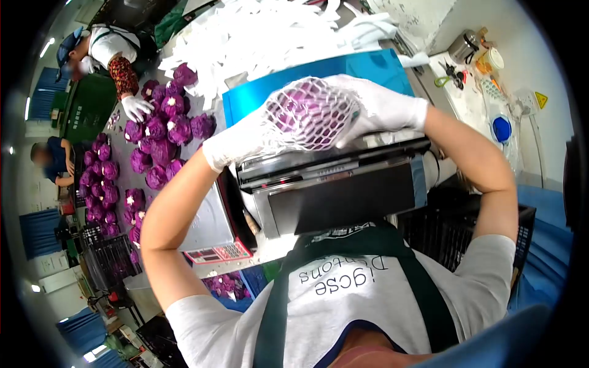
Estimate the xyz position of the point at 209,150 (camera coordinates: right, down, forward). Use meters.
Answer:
(-0.109, -0.044, 0.231)

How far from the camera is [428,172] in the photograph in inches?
20.00

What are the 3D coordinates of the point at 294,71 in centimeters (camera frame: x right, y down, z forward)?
(0.8, -29.6, 43.3)

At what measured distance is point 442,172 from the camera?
45.7 cm

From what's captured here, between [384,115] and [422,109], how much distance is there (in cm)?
5.6

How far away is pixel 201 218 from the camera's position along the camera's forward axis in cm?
56.5

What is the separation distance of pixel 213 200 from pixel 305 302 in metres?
0.444

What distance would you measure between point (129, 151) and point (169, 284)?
1.059 m

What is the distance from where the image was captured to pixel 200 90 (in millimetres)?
632

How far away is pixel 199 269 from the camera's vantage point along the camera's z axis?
72.1 centimetres

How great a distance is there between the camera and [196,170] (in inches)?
9.12

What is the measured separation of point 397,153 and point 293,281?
1.236ft

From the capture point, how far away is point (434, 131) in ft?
0.584

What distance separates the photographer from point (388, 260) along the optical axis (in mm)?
228

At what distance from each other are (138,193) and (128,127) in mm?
333

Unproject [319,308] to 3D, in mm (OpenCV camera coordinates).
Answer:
(35, 155, 197)

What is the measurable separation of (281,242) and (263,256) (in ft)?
0.285

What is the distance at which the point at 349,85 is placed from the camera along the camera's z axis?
8.56 inches
